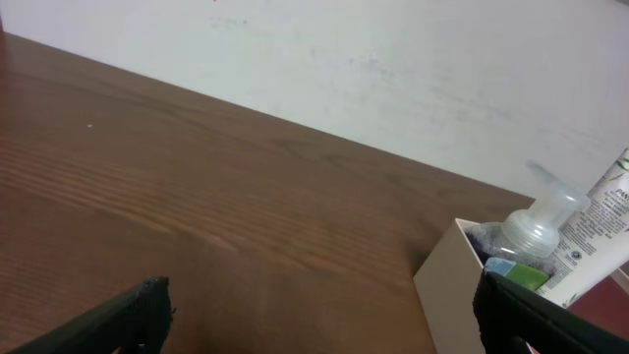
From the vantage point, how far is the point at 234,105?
60.0cm

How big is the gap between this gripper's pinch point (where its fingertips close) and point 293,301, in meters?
0.21

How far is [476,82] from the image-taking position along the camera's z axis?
55.4 centimetres

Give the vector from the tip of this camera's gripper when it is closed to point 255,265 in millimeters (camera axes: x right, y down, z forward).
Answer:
(-58, 50, 212)

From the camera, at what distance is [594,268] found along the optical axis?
27.4cm

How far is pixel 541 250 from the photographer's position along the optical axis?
26.4cm

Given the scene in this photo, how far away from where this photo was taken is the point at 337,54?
1.792ft

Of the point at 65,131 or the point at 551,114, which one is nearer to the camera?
the point at 65,131

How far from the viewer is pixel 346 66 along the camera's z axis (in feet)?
1.82

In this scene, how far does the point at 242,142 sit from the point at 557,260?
41.6 cm

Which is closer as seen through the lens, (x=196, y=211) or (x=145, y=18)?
(x=196, y=211)

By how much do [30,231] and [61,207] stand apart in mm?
33

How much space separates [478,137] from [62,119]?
666mm

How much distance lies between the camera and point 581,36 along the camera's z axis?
1.662ft

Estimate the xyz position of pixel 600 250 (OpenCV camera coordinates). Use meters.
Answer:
(0.241, 0.062, 0.269)

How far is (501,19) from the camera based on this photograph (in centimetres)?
50.0

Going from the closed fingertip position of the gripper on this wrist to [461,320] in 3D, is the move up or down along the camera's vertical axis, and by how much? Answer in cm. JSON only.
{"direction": "down", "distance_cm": 8.3}

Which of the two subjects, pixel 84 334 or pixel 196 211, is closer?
pixel 84 334

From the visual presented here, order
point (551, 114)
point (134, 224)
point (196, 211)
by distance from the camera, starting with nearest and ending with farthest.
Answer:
point (134, 224)
point (196, 211)
point (551, 114)

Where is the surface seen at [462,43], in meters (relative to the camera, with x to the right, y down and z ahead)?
(0.240, -0.221, 0.523)

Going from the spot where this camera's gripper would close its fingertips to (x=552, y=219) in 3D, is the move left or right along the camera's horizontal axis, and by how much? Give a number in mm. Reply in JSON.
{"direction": "right", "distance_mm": 191}

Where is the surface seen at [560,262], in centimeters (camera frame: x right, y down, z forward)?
(22.4, 7.7, 29.0)

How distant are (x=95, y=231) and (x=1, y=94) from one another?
289 millimetres

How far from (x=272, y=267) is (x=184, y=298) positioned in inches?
3.32

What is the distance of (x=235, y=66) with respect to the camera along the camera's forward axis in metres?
0.57

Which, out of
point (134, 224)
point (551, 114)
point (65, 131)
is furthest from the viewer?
point (551, 114)

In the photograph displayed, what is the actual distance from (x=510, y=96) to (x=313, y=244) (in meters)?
0.46
